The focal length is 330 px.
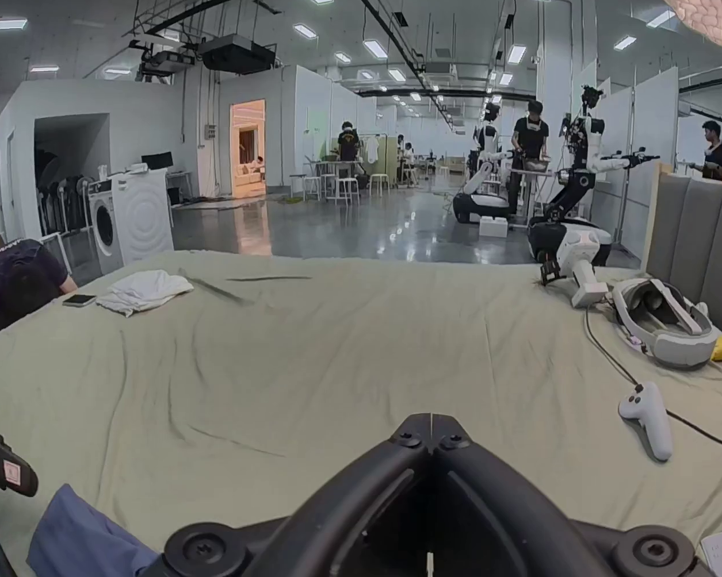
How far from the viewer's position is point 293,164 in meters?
6.73

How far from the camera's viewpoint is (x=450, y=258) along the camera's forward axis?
2660mm

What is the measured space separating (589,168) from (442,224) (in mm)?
2003

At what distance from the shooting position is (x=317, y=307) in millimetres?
747

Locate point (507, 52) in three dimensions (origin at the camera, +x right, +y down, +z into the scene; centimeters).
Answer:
(277.3, -494.2, 509.8)

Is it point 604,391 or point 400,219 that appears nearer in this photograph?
point 604,391

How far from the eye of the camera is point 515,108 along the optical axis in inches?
215.77

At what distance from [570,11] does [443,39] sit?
291.7 centimetres

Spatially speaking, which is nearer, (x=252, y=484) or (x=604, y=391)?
(x=252, y=484)

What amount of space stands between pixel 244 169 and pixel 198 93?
2.16m

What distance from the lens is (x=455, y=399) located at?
1.430 feet

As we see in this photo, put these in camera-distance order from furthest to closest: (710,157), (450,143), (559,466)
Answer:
1. (450,143)
2. (710,157)
3. (559,466)

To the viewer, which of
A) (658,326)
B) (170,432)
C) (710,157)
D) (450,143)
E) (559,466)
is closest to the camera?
(559,466)

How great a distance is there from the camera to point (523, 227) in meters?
3.44

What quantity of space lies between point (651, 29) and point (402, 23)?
17.765 feet

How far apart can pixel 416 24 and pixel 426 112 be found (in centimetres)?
216.5

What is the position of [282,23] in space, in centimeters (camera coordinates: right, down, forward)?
(-206.5, -562.7, 553.5)

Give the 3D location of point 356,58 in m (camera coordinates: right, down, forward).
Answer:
(-0.360, -5.249, 6.353)

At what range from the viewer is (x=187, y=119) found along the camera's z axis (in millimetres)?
6266

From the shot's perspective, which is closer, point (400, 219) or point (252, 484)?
point (252, 484)

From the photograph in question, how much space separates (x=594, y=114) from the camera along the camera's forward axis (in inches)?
74.20

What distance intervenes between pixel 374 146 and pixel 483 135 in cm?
326.1

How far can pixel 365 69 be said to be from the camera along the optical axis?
252.13 inches
